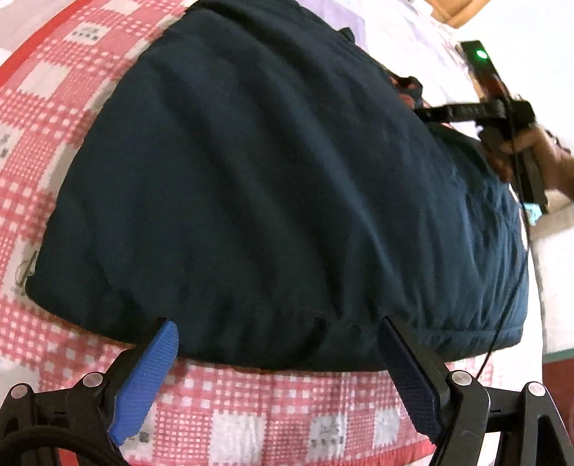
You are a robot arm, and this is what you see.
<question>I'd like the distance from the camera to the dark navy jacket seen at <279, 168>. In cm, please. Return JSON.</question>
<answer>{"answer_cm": 14.6}</answer>
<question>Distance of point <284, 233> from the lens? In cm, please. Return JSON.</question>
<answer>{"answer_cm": 14.1}</answer>
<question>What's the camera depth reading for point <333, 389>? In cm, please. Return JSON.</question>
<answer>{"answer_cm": 17.5}</answer>
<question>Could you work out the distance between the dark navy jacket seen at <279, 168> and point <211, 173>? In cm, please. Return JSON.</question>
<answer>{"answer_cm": 4.0}</answer>
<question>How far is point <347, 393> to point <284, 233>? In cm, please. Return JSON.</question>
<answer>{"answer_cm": 15.1}</answer>
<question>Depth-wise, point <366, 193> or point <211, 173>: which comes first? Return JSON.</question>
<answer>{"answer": "point <211, 173>"}</answer>
